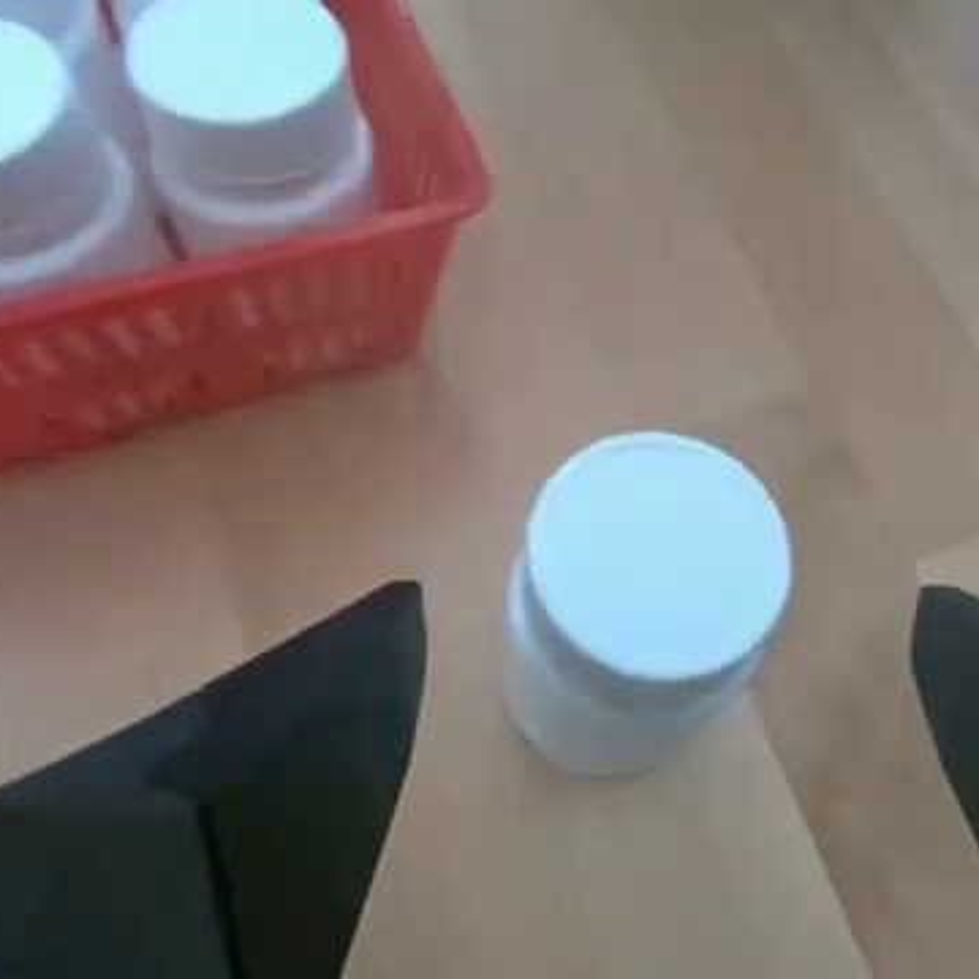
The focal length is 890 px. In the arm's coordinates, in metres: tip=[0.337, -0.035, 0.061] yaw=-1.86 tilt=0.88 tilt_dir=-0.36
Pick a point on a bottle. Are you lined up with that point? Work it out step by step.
Bottle: at (648, 596)
Going straight down, the gripper lands at: (654, 675)
Offset right in the image ~ -0.002 m
Offset up in the image ~ 0.010 m
Image right, in the arm's axes = (cos(yaw), sin(yaw)) = (cos(-1.86), sin(-1.86)) = (-0.285, -0.958)
Image up, in the arm's axes = (-sin(yaw), cos(yaw)) = (0.958, -0.285)
Move = offset right * image right + offset up * image up = -0.002 * (-0.285, -0.958) + 0.010 * (0.958, -0.285) = (0.010, -0.001) m
Target = tip + move = (0.337, -0.035) + (0.010, -0.001) = (0.347, -0.036) m
Length of the move = sqrt(0.010**2 + (-0.001)**2) = 0.010 m
Lined up (within 0.02 m)? 0.010 < 0.02, so yes
